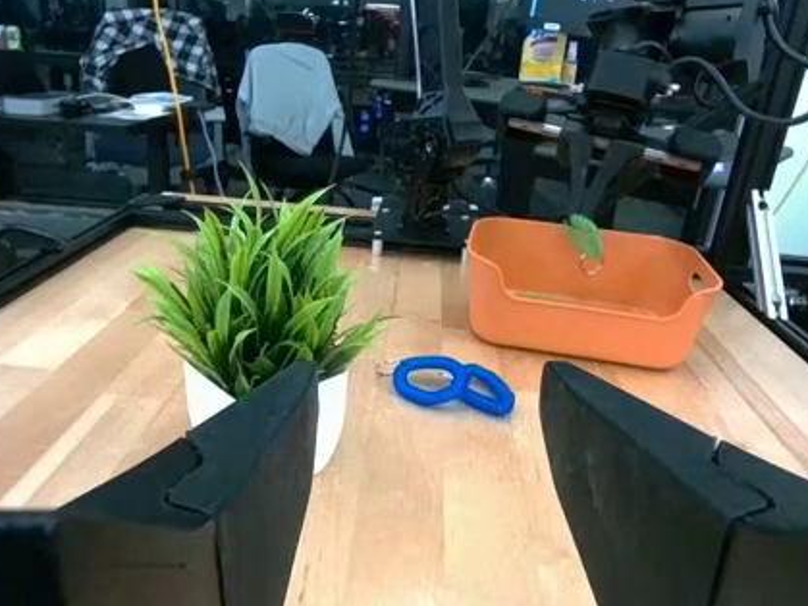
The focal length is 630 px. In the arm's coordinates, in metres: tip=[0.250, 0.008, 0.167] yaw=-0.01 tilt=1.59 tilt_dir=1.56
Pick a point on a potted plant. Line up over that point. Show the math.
Potted plant: pixel (261, 305)
Going straight down, the gripper lands: below the picture
Offset right in the picture: about -0.062 m
Offset up in the picture: about 0.183 m
Picture right, in the arm's axes = (cos(yaw), sin(yaw)) = (cos(-0.01), sin(-0.01)) = (1.000, -0.010)
Picture up, in the arm's axes = (-sin(yaw), cos(yaw)) = (0.010, 1.000)
Move = offset right * picture right + offset up * picture up = -0.062 * (1.000, -0.010) + 0.183 * (0.010, 1.000) = (-0.060, 0.184) m
Target = tip + move = (0.250, 0.008) + (-0.060, 0.184) = (0.190, 0.192) m
Length of the move = sqrt((-0.060)^2 + 0.184^2) = 0.194 m
Lined up to begin with (within 0.02 m)? 0.194 >= 0.02, so no
